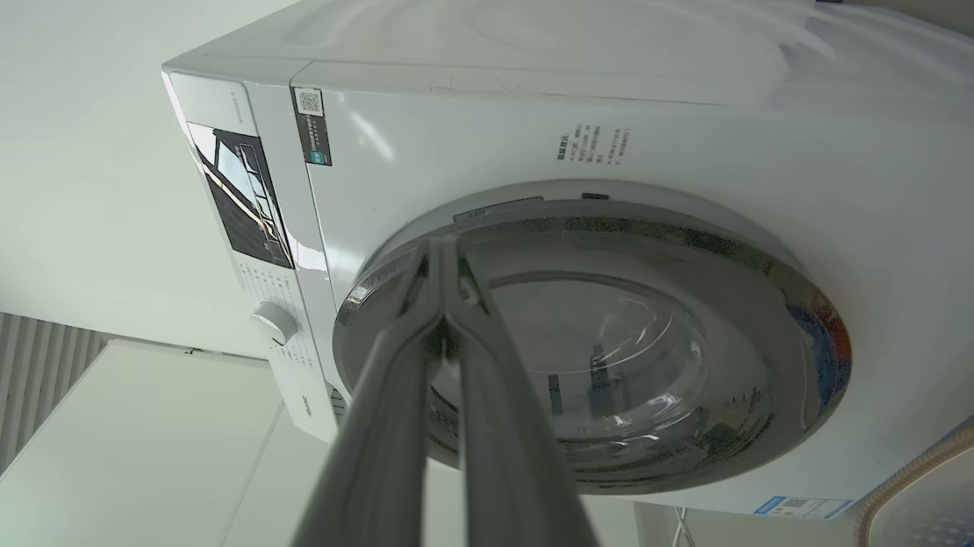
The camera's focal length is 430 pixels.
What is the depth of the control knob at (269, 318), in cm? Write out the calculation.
Physical size ≈ 5.8 cm
Endpoints: (257, 304), (289, 340)
Size in the image = √((289 − 257)² + (340 − 304)²) = 48 px
Depth = focal length × physical size / size in the image = 430 × 5.8 / 48 = 52.0 cm
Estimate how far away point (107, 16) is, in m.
0.920
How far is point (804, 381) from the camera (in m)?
0.363
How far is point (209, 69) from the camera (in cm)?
35.8
